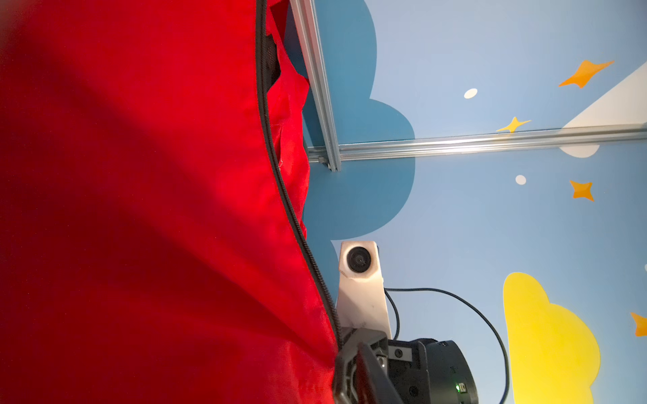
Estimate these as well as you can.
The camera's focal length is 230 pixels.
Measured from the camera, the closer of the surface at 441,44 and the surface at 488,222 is the surface at 441,44.
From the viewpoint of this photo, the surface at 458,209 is 60 centimetres away.
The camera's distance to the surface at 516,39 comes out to 38 centimetres.
